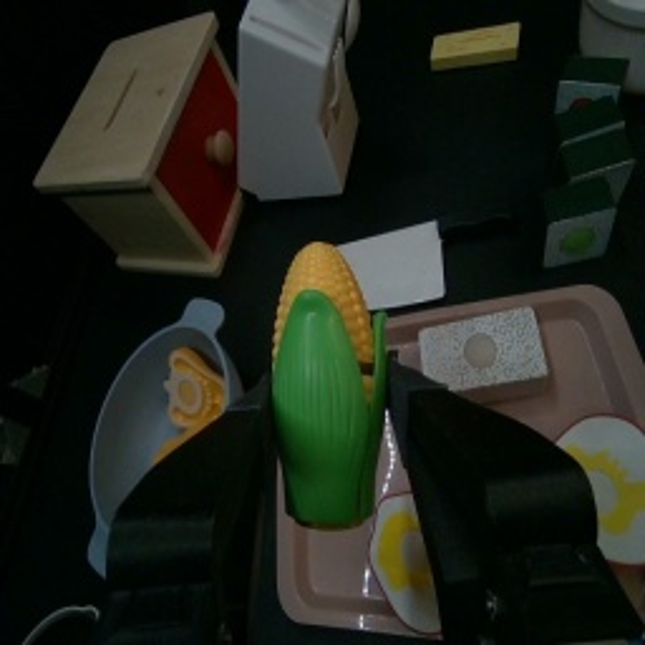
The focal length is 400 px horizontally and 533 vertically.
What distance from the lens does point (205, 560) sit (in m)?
0.069

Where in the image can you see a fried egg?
(628, 495)

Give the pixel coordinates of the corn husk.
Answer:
[328,404]

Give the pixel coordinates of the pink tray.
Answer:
[593, 333]

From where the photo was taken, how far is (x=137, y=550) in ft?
0.228

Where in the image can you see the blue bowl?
(132, 424)

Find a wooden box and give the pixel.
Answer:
[152,139]

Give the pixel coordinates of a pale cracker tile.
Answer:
[492,353]

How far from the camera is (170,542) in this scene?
70 millimetres

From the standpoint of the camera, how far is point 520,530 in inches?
2.83
